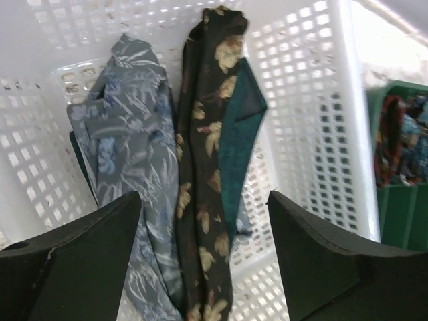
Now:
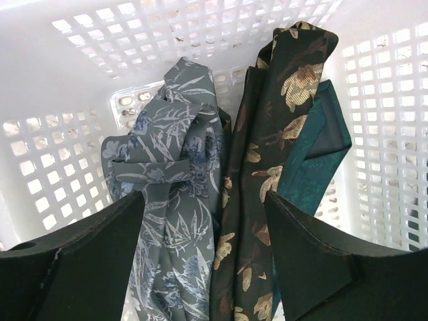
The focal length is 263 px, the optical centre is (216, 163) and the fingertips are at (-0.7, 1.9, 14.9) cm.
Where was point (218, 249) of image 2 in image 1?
[179, 198]
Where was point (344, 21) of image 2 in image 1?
[252, 8]
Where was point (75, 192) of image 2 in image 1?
[28, 161]
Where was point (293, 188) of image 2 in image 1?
[230, 145]
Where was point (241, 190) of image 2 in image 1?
[190, 145]
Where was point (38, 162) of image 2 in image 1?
out of view
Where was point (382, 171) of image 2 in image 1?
[292, 124]
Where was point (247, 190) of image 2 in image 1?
[196, 144]
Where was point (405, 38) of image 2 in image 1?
[294, 19]
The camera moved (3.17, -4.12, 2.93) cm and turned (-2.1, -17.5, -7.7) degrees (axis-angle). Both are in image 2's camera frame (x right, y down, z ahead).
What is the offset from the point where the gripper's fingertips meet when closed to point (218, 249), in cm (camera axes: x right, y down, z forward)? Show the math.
Same point in image 1: (179, 198)
Lens distortion: small
Corrected for the turn = (179, 198) rotated by (2.1, 17.5, 7.7) degrees = (256, 188)
Disparity in y = 188 − 249 = -61 px
Pixels from centre = 188 − 163 = 25 px
Depth = (focal length × move down − pixels from centre × move ahead) / disparity = (263 × (-4.12) − 25 × 2.93) / (-61) = (-1083.56 − 73.25) / (-61) = -1156.81 / (-61) = 19.0 cm
Right of the camera = (x − centre x) × depth / focal length = (218 − 216) × 19.0 / 263 = 0.1 cm
Down from the camera = (y − centre y) × depth / focal length = (249 − 163) × 19.0 / 263 = 6.2 cm
From the fingertips = (right, down, depth) − fingertips = (0.1, 6.2, 19.0) − (-0.7, 1.9, 14.9) = (0.8, 4.3, 4.1) cm
Would closing now pinch that exact spot? no
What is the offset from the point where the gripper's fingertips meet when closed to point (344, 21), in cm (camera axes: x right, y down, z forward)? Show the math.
Same point in image 1: (252, 8)
Lens distortion: small
Corrected for the turn = (252, 8) rotated by (2.1, 17.5, 7.7) degrees = (367, -11)
Disparity in y = -11 − 21 = -32 px
Pixels from centre = -11 − 163 = -174 px
Depth = (focal length × move down − pixels from centre × move ahead) / disparity = (263 × (-4.12) − (-174) × 2.93) / (-32) = (-1083.56 − (-509.82)) / (-32) = -573.74 / (-32) = 17.9 cm
Right of the camera ≈ 8.8 cm
Down from the camera ≈ -9.8 cm
From the fingertips = (right, down, depth) − fingertips = (8.8, -9.8, 17.9) − (-0.7, 1.9, 14.9) = (9.5, -11.7, 3.0) cm
Would closing now pinch that exact spot? no
